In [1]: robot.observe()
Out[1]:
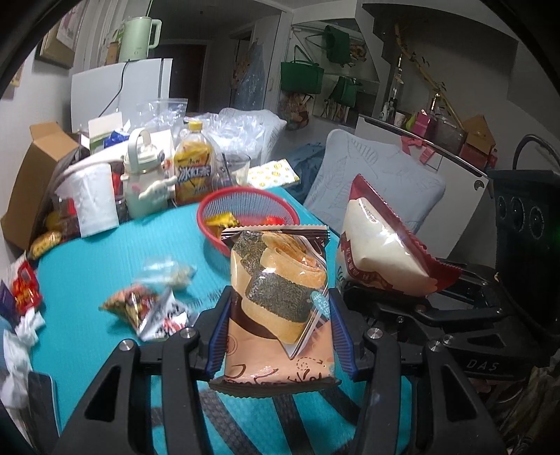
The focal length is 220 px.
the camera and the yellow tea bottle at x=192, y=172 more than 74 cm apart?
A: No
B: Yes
A
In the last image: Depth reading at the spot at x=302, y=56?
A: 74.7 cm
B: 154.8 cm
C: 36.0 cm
B
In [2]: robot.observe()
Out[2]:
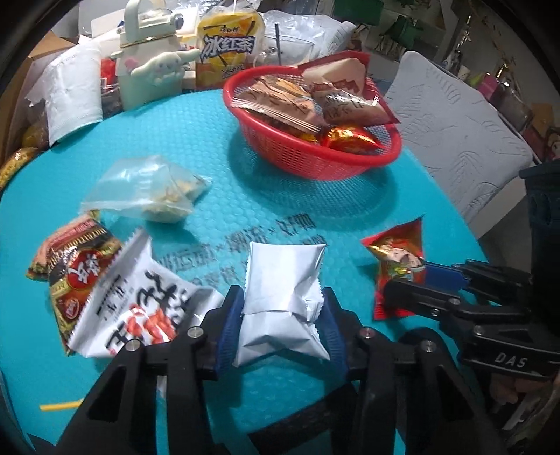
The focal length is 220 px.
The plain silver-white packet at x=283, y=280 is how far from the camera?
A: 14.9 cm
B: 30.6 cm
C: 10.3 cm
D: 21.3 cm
C
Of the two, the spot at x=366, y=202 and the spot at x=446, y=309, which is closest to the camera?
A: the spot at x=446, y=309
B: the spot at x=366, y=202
A
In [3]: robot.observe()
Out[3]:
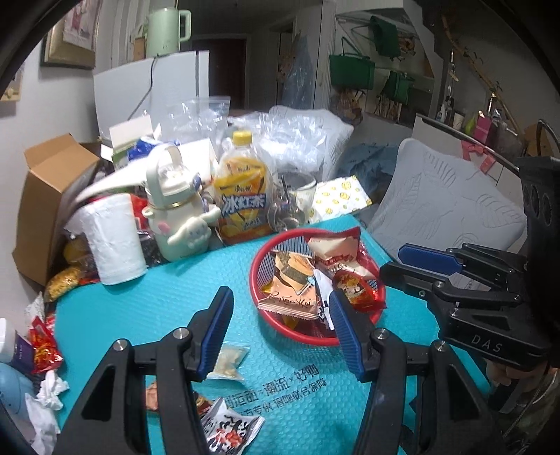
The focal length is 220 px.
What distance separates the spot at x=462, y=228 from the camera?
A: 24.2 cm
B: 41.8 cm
B
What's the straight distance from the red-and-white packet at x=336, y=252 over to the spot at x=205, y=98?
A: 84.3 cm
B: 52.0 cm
B
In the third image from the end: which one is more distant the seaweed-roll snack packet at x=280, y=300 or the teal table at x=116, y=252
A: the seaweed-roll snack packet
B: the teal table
B
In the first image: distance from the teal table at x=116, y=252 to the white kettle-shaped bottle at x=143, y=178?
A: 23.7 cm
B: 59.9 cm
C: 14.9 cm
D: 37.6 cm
C
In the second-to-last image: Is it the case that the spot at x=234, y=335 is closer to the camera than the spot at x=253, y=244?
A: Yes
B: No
A
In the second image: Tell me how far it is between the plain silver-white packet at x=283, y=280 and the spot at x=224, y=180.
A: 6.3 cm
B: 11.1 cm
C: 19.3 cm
B
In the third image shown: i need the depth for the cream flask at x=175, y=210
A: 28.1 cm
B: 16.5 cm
A
